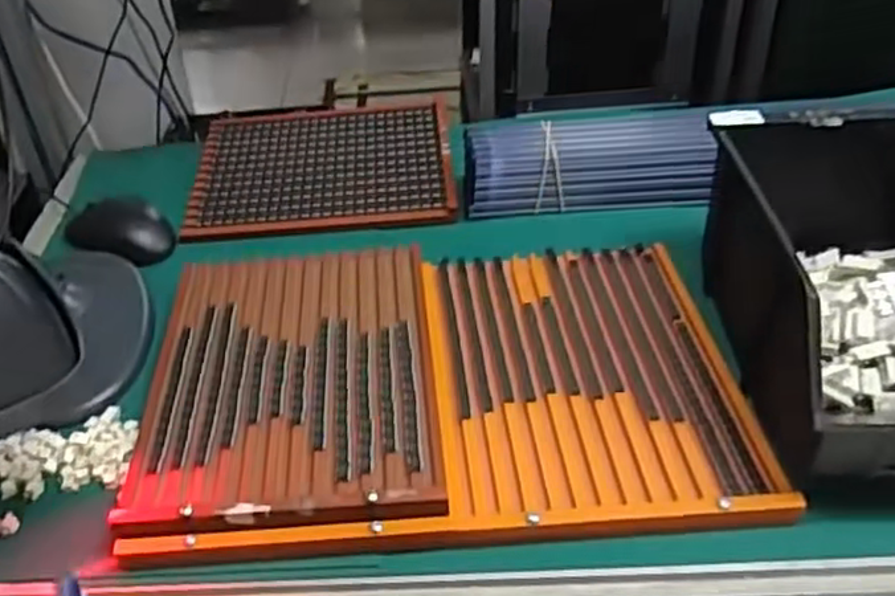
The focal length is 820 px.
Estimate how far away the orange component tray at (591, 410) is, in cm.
52.2
